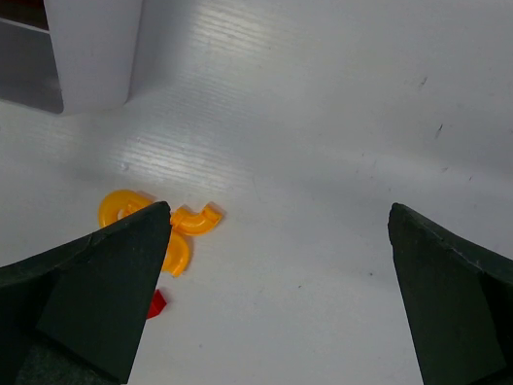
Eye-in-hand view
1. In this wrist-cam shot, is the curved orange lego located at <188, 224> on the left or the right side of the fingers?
Left.
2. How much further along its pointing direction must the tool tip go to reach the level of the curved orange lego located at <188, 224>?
75mm.
